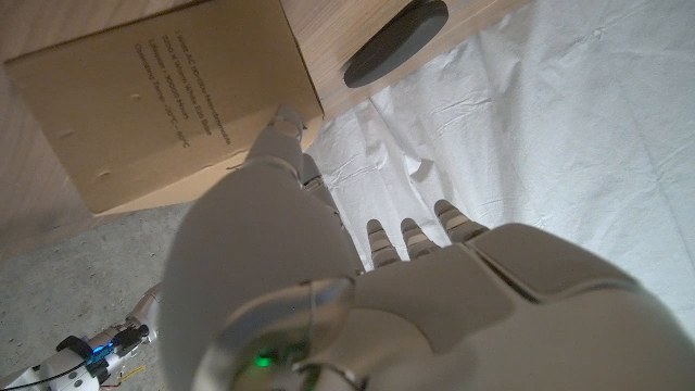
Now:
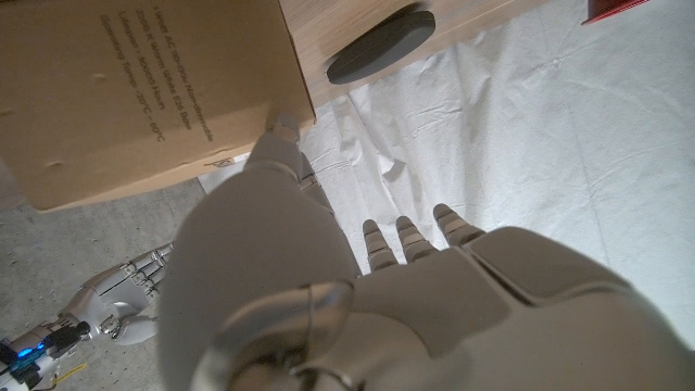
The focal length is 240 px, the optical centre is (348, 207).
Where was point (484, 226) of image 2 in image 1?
[528, 221]
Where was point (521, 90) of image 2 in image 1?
[558, 70]
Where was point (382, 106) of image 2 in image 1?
[405, 107]
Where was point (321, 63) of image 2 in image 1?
[338, 69]
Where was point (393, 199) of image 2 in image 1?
[423, 199]
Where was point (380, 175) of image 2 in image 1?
[407, 176]
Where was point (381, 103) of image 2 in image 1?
[404, 104]
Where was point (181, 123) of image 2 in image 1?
[203, 129]
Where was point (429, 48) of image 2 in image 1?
[449, 40]
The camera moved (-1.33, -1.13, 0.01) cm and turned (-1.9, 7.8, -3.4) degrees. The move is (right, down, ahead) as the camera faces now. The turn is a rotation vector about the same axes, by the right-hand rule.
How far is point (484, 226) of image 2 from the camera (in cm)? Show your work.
Match in image 1: (528, 221)
Lens distortion: small
With the camera's turn undone = (528, 221) rotated by (1.9, -7.8, 3.4) degrees = (480, 221)
Shift in y = 221 - 226 = -5 px, too small to triangulate
Depth ≈ 69.6 cm
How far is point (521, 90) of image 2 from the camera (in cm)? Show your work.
Match in image 1: (558, 70)
Lens distortion: small, but non-square pixels can throw off triangulation
Depth ≈ 55.3 cm
